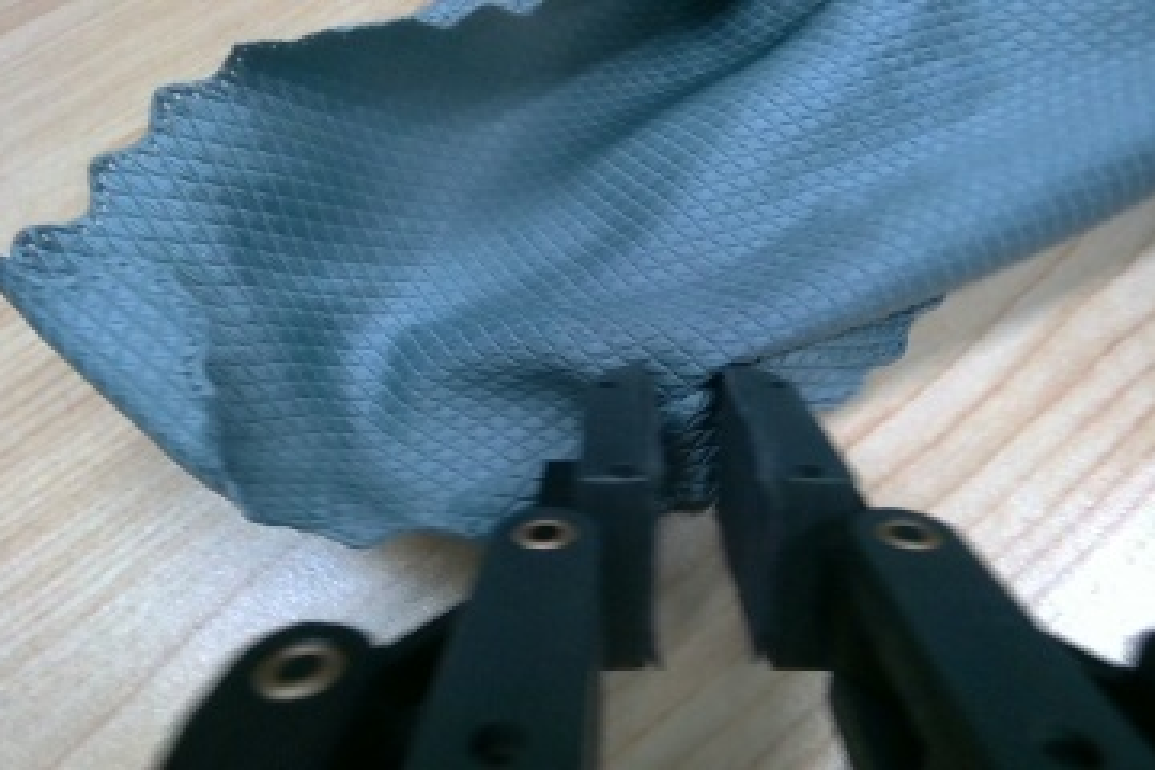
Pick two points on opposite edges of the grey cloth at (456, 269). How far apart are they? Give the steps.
Physical span ≈ 14.9 cm
Edges: (20, 308), (1113, 211)
Span in pixels = √((1113 − 20)² + (308 − 211)²) = 1097 px
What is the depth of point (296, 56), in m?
0.095
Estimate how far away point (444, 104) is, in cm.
11.1
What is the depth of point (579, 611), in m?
0.060
